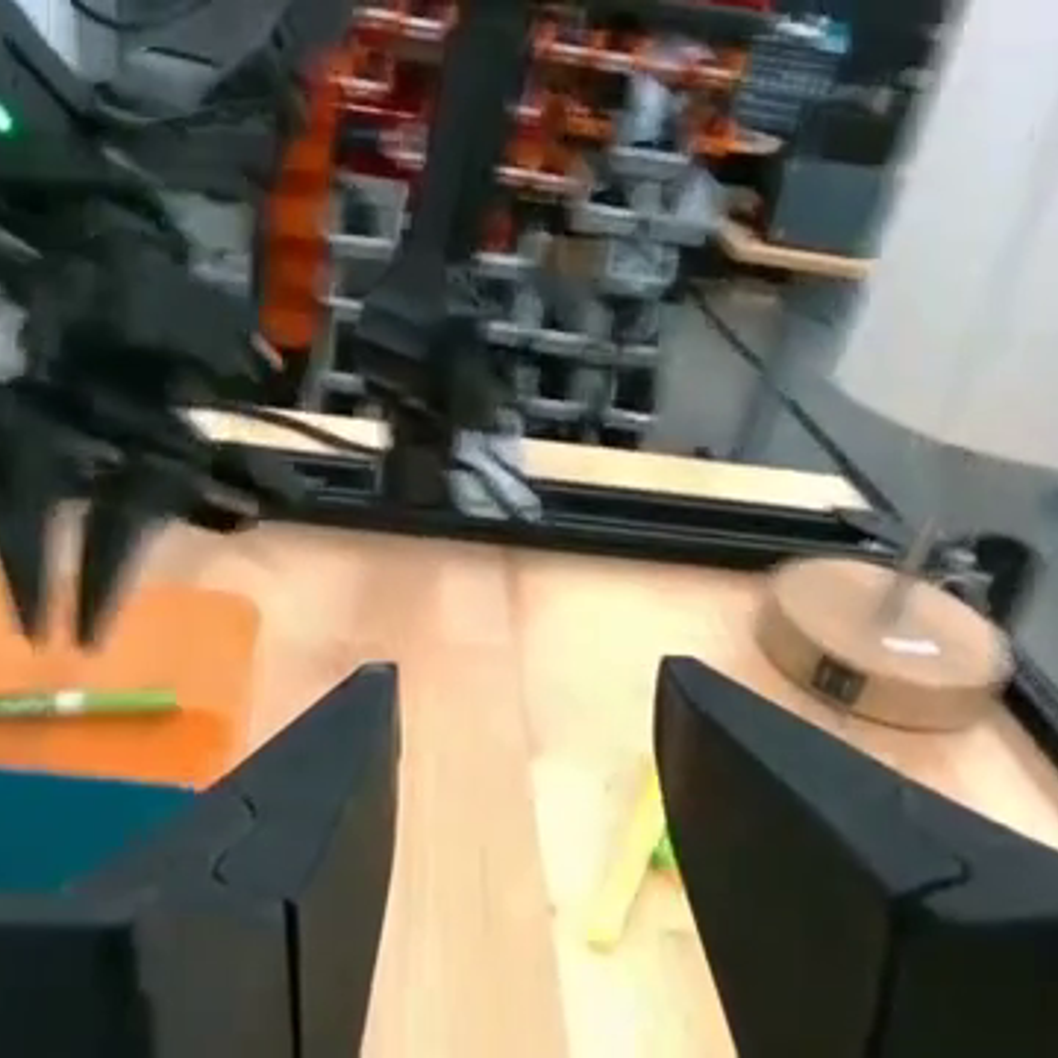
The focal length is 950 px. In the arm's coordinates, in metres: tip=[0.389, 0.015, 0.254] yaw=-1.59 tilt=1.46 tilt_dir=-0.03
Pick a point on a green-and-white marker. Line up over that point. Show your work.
Green-and-white marker: pixel (27, 706)
Spot straight below the gripper: below the image
Offset right in the image ≈ -0.178 m
Offset up in the image ≈ 0.271 m
Image right, in the arm's axes = (cos(yaw), sin(yaw)) = (cos(-1.59), sin(-1.59)) = (-0.019, -1.000)
Image up, in the arm's axes = (-sin(yaw), cos(yaw)) = (1.000, -0.019)
Move = offset right × image right + offset up × image up = -0.178 × (-0.019, -1.000) + 0.271 × (1.000, -0.019) = (0.274, 0.173) m
Target = tip + move = (0.389, 0.015) + (0.274, 0.173) = (0.663, 0.188) m
Distance to move = √(0.274² + 0.173²) = 0.324 m
Already lined up (within 0.02 m)? 0.324 ≥ 0.02, so no
